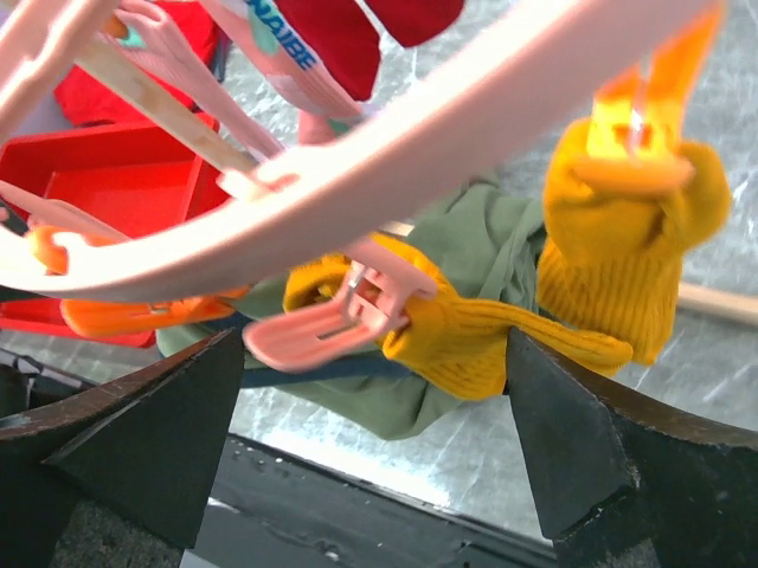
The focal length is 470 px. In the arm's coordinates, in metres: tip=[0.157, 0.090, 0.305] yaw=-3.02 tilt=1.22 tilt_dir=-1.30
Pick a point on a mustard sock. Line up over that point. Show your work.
Mustard sock: at (609, 271)
Where the gripper would land: (371, 339)
Gap right in the image ≈ 0.073 m
Gap up in the image ≈ 0.018 m
Image right, in the arm's axes = (cos(yaw), sin(yaw)) = (cos(-3.02), sin(-3.02)) = (-0.993, -0.121)
Image up, in the arm's axes = (-sin(yaw), cos(yaw)) = (0.121, -0.993)
Move = gap right × image right + gap up × image up = 0.073 × (-0.993, -0.121) + 0.018 × (0.121, -0.993) = (-0.070, -0.027) m
Target = tip + move = (0.157, 0.090) + (-0.070, -0.027) = (0.087, 0.063) m
Length of the move = √((-0.070)² + (-0.027)²) = 0.075 m
Lined up before the move (within 0.02 m)? 0.075 ≥ 0.02, so no
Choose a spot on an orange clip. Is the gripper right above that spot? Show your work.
Orange clip: at (637, 111)
Where the gripper would land: (371, 339)
Gap right in the image ≈ 0.077 m
Gap up in the image ≈ 0.030 m
Image right, in the arm's axes = (cos(yaw), sin(yaw)) = (cos(-3.02), sin(-3.02)) = (-0.993, -0.121)
Image up, in the arm's axes = (-sin(yaw), cos(yaw)) = (0.121, -0.993)
Move = gap right × image right + gap up × image up = 0.077 × (-0.993, -0.121) + 0.030 × (0.121, -0.993) = (-0.073, -0.039) m
Target = tip + move = (0.157, 0.090) + (-0.073, -0.039) = (0.084, 0.051) m
Length of the move = √((-0.073)² + (-0.039)²) = 0.083 m
Lined up (within 0.02 m)? 0.083 ≥ 0.02, so no
